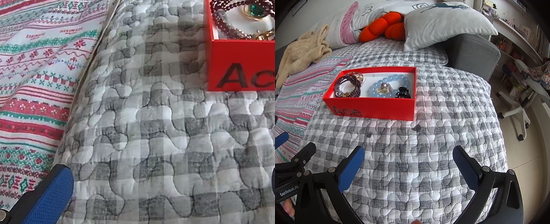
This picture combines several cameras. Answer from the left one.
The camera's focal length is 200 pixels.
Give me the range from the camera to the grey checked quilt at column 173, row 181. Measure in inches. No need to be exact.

About 6 inches from the camera.

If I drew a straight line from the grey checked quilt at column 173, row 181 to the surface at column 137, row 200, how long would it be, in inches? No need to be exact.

About 1 inch apart.

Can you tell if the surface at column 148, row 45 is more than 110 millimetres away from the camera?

yep

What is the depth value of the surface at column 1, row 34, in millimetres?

Roughly 410 millimetres.

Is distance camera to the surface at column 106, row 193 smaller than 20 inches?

yep

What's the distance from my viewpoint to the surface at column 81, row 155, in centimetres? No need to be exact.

It's 19 centimetres away.

